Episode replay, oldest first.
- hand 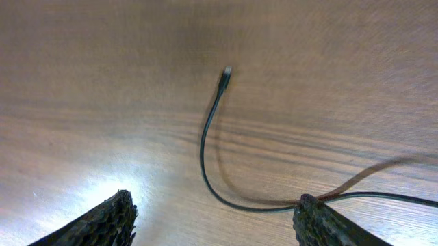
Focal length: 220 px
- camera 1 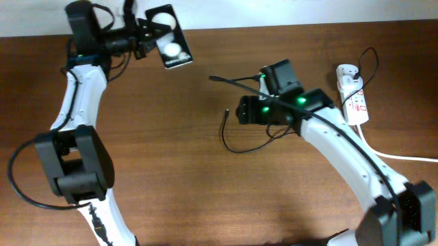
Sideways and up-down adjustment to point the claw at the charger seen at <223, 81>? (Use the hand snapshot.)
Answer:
Getting the TCP in line with the charger seen at <223, 81> takes 0.3 in to the right and 0.4 in up.
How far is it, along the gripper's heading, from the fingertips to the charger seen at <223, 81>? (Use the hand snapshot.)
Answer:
The gripper's remaining advance to be level with the charger seen at <223, 81> is 6.7 in.
